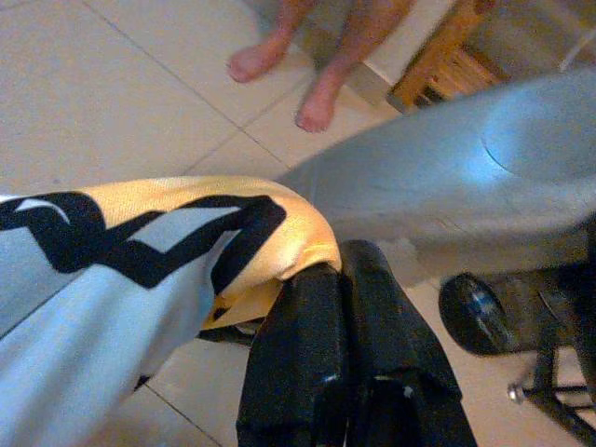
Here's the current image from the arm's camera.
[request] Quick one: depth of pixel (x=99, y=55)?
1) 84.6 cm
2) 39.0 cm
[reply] 1)
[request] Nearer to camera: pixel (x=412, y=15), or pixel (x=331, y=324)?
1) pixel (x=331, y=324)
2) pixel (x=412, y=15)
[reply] 1)
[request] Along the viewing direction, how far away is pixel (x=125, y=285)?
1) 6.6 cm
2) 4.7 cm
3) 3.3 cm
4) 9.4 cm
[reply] 1)
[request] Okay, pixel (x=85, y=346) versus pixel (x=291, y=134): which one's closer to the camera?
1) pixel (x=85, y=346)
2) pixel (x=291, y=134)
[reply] 1)
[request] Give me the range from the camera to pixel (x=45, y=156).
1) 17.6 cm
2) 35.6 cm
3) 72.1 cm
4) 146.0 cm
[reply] 3)
